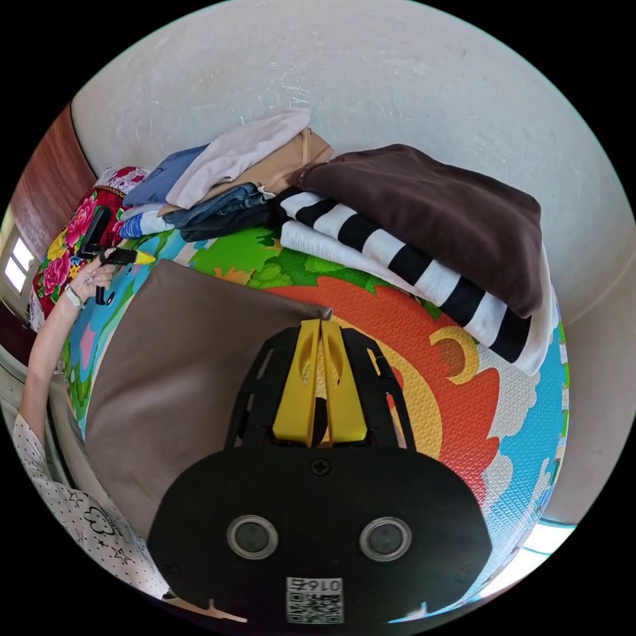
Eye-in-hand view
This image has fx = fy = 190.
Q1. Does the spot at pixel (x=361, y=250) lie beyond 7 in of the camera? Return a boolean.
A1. True

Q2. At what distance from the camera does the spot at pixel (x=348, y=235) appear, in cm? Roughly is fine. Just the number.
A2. 23

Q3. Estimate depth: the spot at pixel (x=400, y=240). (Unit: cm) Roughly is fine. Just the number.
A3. 22

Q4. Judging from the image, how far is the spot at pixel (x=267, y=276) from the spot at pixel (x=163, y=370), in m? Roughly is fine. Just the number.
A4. 0.24

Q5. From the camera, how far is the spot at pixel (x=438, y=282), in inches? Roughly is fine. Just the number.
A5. 8

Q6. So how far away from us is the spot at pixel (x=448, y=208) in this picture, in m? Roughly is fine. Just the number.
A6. 0.18

